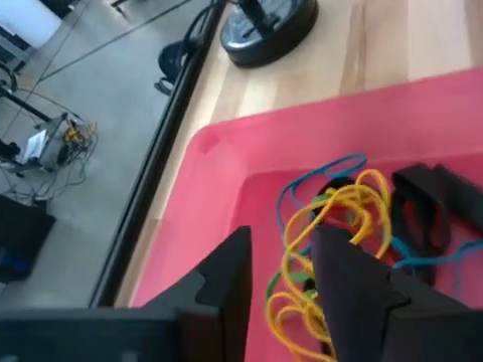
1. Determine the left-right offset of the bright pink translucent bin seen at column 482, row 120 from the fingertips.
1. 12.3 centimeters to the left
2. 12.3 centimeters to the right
2. 12.3 centimeters to the right
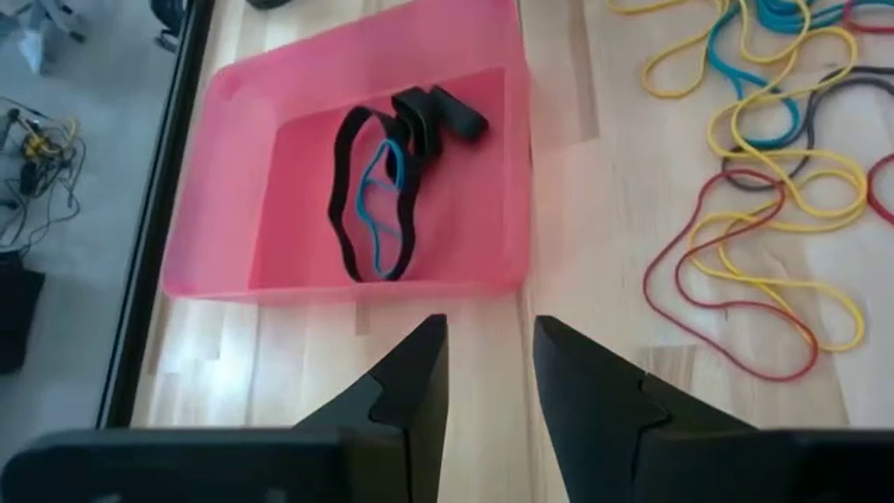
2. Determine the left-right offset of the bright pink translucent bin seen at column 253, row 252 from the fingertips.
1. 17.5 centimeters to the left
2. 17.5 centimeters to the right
1. 17.5 centimeters to the left
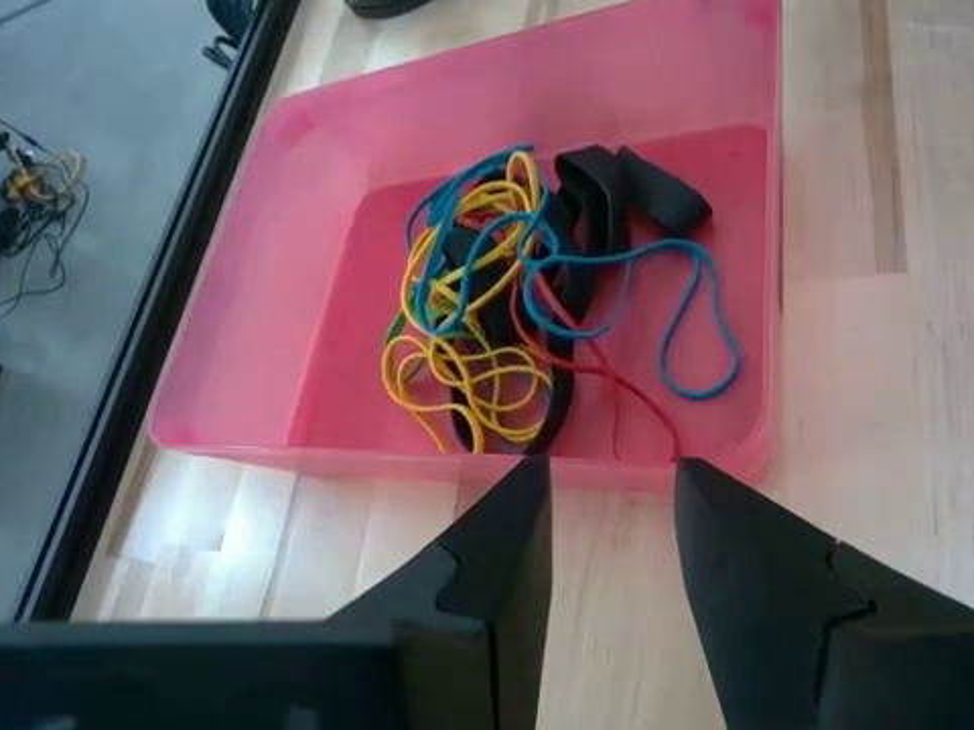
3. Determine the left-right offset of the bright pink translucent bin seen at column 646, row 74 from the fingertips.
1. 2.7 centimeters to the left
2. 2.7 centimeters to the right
2. 2.7 centimeters to the right
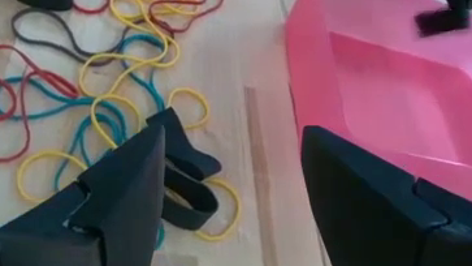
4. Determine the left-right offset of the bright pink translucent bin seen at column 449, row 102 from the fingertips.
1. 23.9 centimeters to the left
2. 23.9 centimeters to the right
2. 23.9 centimeters to the right
